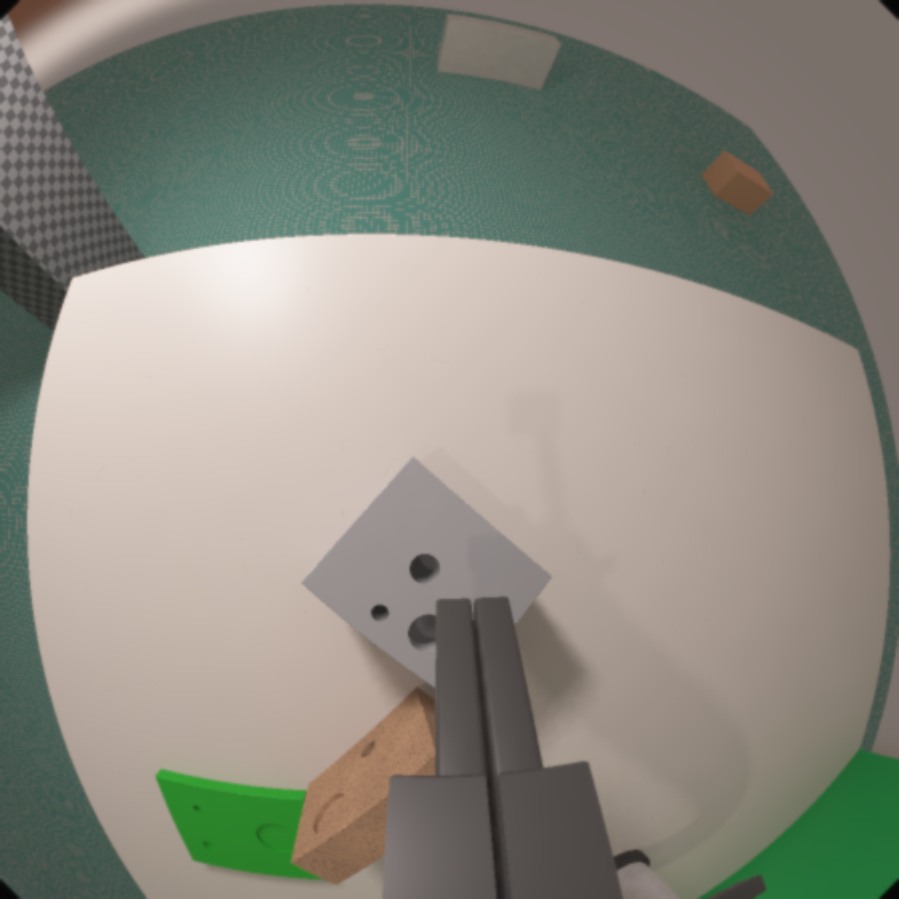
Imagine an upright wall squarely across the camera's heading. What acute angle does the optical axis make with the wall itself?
15 degrees
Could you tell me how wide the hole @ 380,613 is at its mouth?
11mm
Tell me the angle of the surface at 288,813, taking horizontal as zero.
0 degrees
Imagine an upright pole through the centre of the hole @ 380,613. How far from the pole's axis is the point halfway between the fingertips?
40mm
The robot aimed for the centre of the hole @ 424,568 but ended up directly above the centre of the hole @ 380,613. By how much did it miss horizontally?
38mm
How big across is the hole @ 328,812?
38mm
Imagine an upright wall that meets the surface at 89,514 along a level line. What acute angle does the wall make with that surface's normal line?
0 degrees
